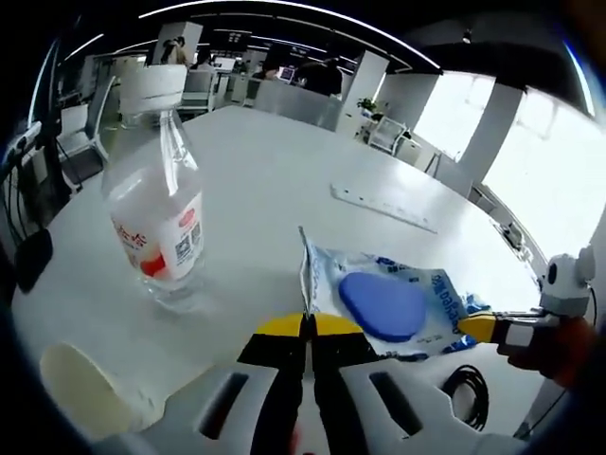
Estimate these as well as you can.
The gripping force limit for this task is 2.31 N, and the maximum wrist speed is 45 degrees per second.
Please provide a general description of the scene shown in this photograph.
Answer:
The photograph presents a wide-angle view of a light-coloured table in an office, with the gripper's yellow-tipped jaws at the lower edge. Several items rest on the table, including a clear plastic bottle, a ruler-like strip and a blue rounded object on a printed packet, while another yellow-tipped device is visible at the right. Desks, chairs, people and bright windows appear in the background.
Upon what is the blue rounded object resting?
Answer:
A blue and white printed packet.
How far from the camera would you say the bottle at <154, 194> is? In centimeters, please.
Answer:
~6.8 cm
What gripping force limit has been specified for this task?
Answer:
The specified gripping force limit is 2.31 N.
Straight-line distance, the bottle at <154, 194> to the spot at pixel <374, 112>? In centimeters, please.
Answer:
~377.0 cm
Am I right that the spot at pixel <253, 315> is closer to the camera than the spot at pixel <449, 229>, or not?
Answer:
Yes
